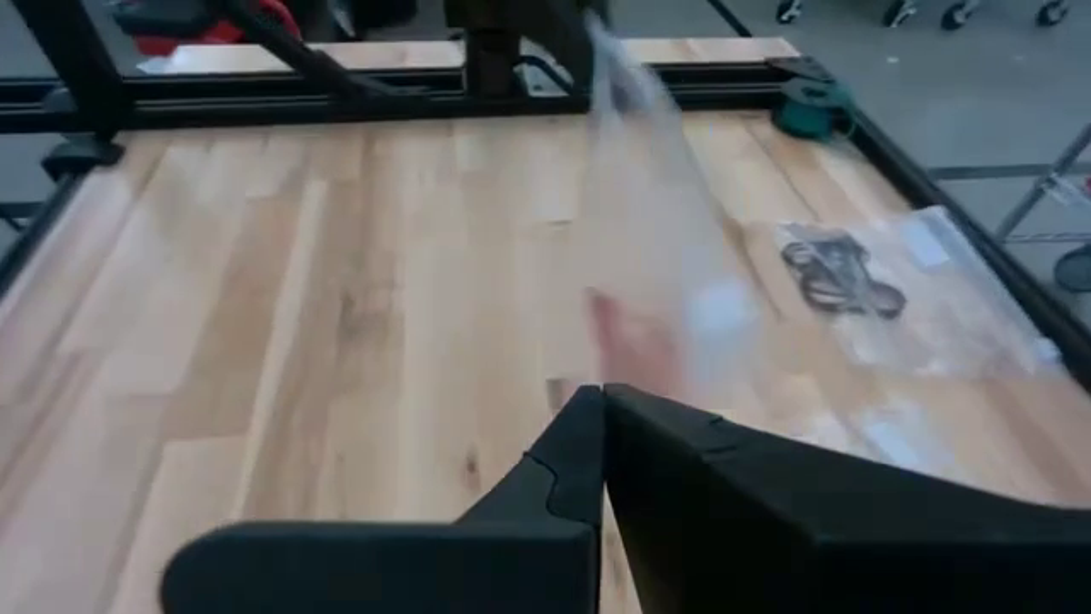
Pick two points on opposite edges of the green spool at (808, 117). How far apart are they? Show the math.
True span ≈ 6.3 cm
Opposite edges: (801, 137), (821, 82)
Span in pixels = √((821 - 801)² + (137 - 82)²) = 59 px
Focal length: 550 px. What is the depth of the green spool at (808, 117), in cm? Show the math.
Depth = focal length × true span / span in pixels = 550 × 6.3 / 59 = 58.7 cm
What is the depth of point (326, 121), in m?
0.542
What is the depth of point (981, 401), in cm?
35.8
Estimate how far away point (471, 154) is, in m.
0.519
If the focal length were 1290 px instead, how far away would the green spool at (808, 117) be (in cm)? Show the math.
Depth = focal length × true span / span in pixels = 1290 × 6.3 / 59 = 137.7 cm
